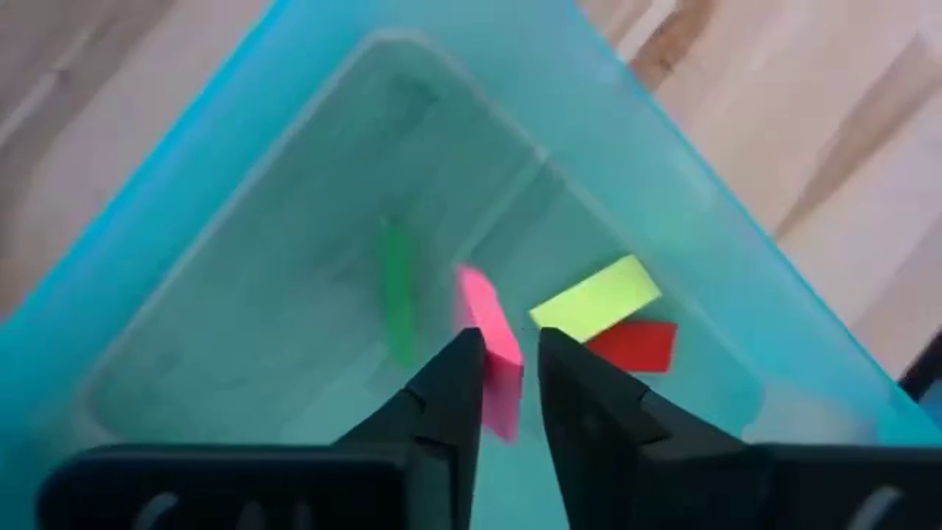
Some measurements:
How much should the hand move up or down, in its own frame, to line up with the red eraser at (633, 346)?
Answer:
4.3 cm down
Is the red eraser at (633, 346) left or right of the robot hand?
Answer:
right
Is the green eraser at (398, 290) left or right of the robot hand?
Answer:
left
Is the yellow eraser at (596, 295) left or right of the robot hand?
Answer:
right
